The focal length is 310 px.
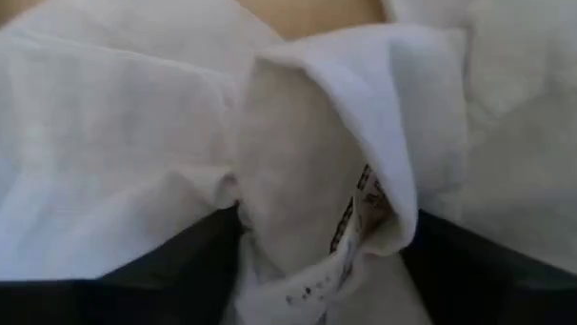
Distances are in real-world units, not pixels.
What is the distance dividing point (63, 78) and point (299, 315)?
4.14 inches

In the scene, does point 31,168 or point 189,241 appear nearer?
point 189,241

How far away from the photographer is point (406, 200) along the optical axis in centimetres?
7.7

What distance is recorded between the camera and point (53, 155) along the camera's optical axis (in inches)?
4.05

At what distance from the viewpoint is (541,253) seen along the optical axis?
0.094 meters

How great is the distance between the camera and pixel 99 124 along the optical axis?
10.2 cm

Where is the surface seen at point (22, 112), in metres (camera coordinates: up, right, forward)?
(0.016, -0.089, 0.102)

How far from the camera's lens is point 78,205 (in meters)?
0.102

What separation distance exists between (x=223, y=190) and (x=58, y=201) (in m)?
0.058

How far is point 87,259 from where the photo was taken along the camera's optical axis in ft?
0.329

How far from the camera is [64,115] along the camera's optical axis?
0.102m

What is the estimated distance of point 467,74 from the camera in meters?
0.089

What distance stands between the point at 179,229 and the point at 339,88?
0.219ft

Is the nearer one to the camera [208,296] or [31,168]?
[208,296]

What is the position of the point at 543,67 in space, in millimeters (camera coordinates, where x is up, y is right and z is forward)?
(27, 72, 86)

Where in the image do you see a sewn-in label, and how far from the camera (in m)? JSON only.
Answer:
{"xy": [348, 224], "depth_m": 0.084}
